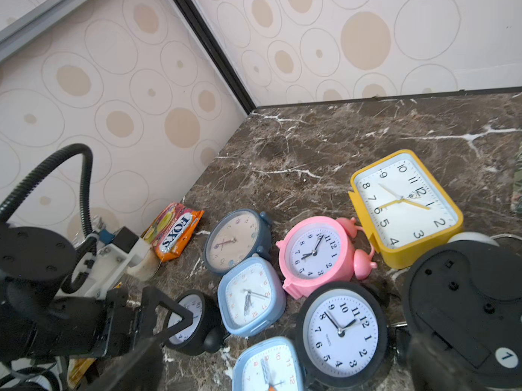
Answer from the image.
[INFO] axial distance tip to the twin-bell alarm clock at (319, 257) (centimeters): 22.7
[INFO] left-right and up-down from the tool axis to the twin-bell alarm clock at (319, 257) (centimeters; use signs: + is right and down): (+4.8, +13.2)
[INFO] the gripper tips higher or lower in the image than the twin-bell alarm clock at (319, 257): lower
